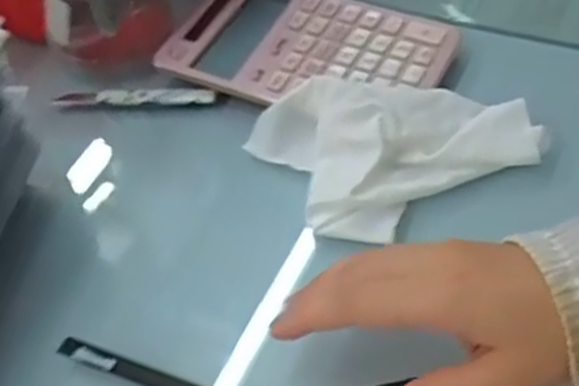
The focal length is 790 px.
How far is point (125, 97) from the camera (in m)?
0.51
